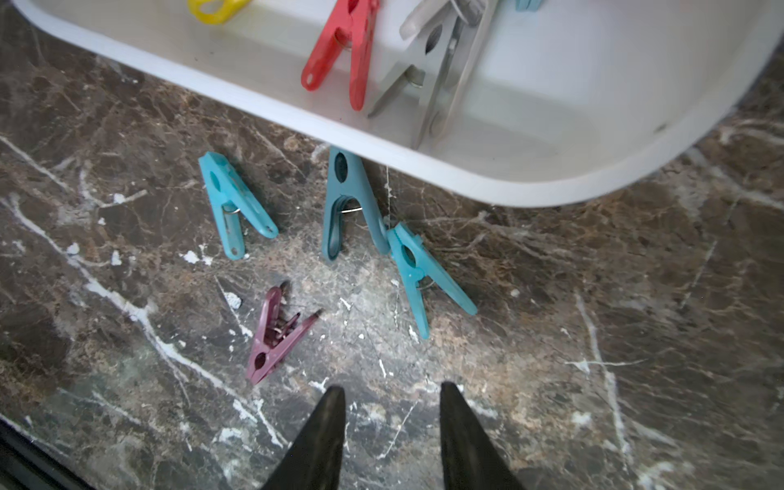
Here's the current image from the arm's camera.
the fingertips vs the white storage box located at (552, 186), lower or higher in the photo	lower
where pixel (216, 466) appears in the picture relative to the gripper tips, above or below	below
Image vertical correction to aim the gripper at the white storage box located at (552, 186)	up
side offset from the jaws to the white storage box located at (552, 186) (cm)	4 right
